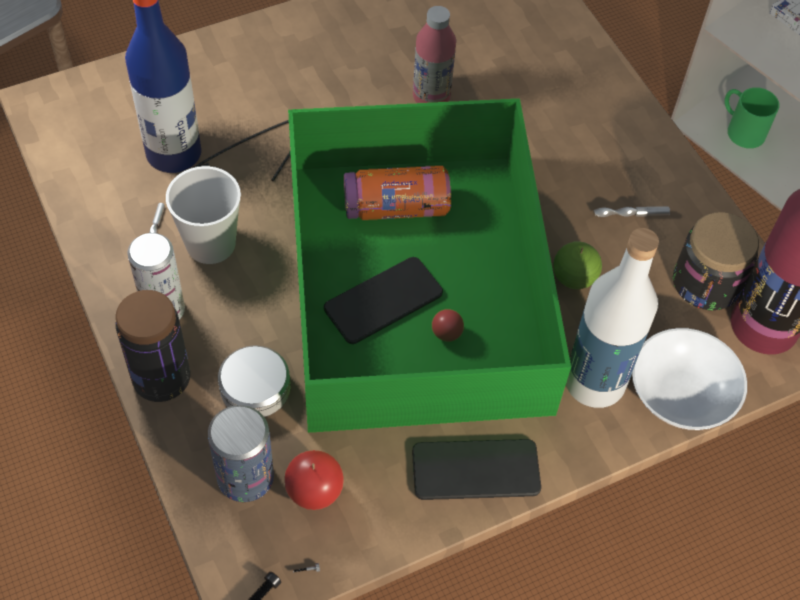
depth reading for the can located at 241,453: 1.35 m.
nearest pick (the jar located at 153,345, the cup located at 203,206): The jar.
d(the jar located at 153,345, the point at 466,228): 0.47 m.
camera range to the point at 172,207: 1.57 m.
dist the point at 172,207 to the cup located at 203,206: 0.07 m.
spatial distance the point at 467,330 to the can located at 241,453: 0.37 m.
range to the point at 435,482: 1.46 m.
